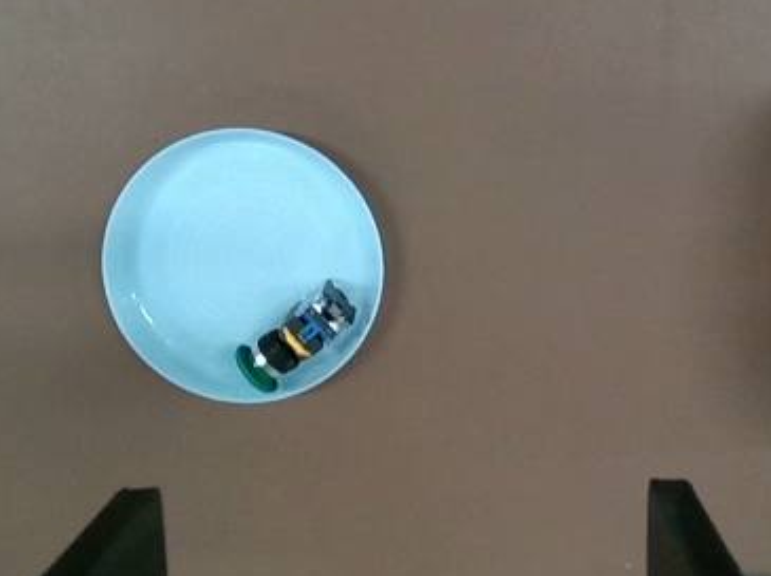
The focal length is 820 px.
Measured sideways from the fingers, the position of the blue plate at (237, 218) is 142 mm to the left.
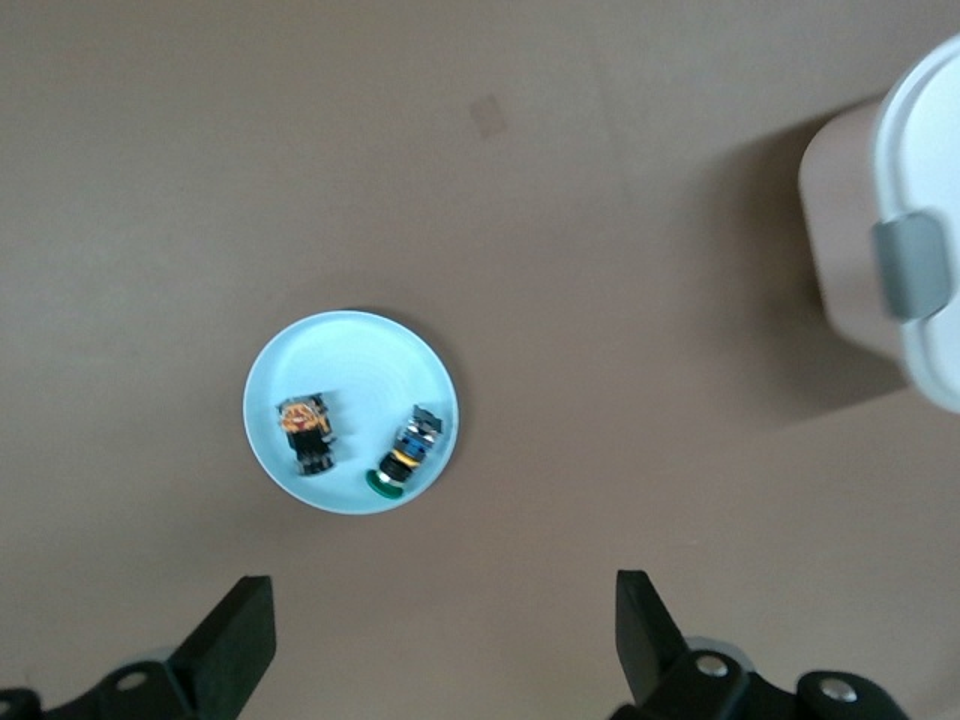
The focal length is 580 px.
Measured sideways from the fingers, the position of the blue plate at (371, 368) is 90 mm to the left.
